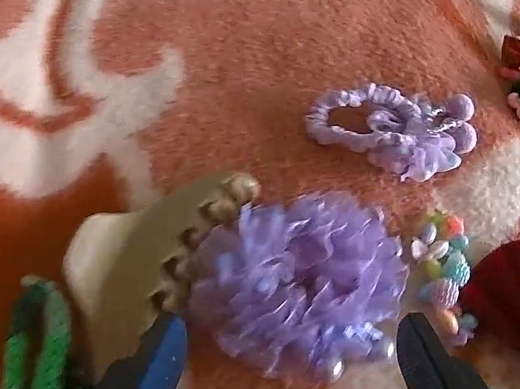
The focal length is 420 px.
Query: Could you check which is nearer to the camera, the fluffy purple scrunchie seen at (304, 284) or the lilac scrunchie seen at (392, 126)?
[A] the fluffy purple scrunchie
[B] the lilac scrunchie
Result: [A] the fluffy purple scrunchie
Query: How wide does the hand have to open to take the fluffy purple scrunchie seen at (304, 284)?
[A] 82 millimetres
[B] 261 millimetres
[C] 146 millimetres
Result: [A] 82 millimetres
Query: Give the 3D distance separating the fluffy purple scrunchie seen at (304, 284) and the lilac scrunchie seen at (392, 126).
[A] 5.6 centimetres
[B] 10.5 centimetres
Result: [B] 10.5 centimetres
